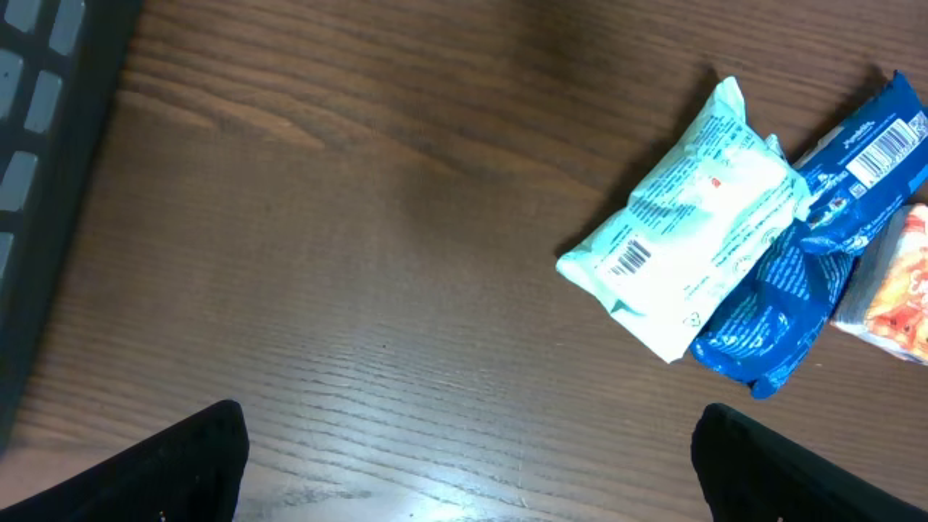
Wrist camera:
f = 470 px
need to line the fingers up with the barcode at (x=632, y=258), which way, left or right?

Right.

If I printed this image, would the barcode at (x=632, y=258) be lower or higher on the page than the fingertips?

Higher.

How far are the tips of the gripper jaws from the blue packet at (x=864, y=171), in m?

~0.263 m.

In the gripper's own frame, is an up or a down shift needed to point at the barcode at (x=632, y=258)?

Down.

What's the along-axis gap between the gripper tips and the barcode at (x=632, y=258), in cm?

~14.6 cm.

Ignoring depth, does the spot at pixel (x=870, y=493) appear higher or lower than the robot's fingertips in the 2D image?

Lower.

